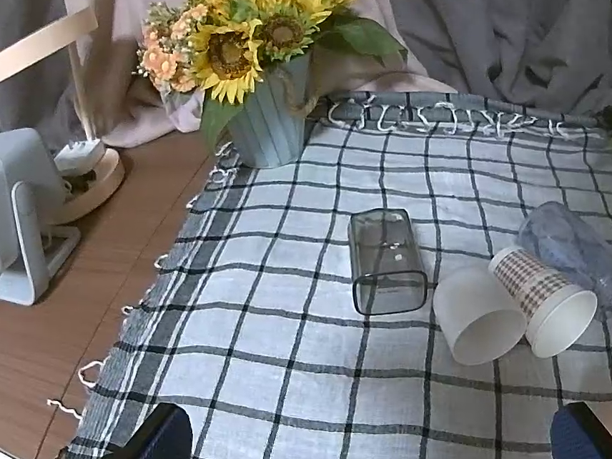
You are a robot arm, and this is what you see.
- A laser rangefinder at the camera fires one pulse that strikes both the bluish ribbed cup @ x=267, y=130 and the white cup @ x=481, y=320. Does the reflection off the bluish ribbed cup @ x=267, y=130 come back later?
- yes
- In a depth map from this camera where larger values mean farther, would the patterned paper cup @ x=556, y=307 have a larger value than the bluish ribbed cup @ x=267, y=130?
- no
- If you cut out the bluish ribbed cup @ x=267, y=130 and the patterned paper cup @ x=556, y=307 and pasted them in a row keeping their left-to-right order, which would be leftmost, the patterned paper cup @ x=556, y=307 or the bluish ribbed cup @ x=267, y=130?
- the bluish ribbed cup
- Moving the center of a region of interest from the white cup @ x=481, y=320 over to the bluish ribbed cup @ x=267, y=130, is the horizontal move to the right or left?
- left
